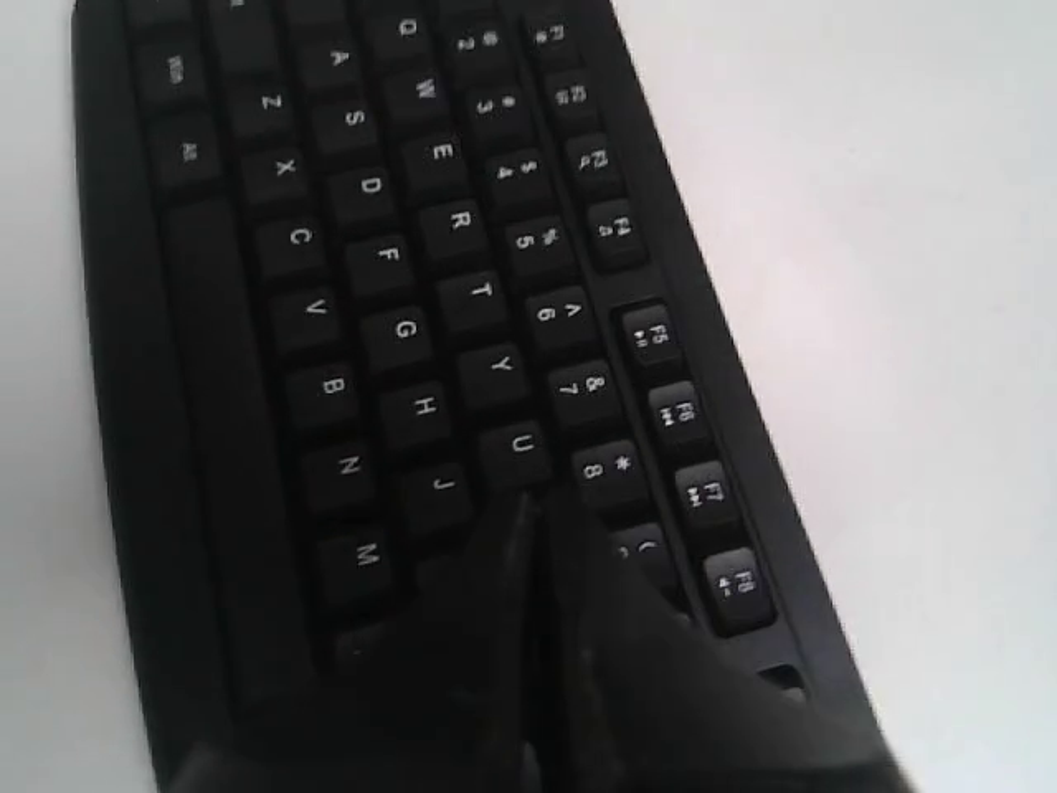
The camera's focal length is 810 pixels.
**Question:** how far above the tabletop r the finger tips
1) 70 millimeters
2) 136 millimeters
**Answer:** 1)

